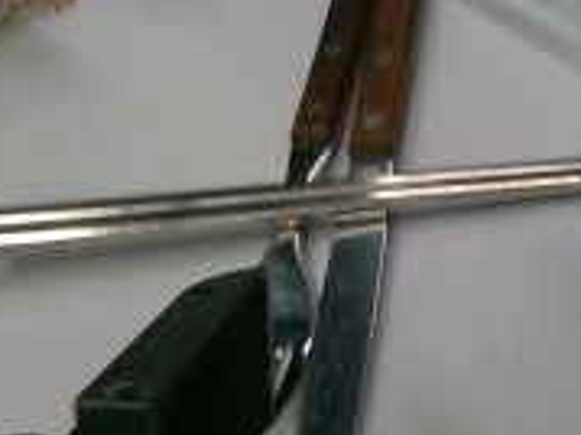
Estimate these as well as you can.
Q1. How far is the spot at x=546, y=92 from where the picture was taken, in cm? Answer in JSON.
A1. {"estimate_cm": 20.2}

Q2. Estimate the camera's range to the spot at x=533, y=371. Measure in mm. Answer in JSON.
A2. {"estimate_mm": 148}

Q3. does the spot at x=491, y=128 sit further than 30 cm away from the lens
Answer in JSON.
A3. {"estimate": false}

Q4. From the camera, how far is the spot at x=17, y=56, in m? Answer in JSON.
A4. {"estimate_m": 0.301}

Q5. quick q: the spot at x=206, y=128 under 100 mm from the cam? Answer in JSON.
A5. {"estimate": false}

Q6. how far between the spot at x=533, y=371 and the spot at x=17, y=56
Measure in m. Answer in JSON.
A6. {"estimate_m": 0.238}

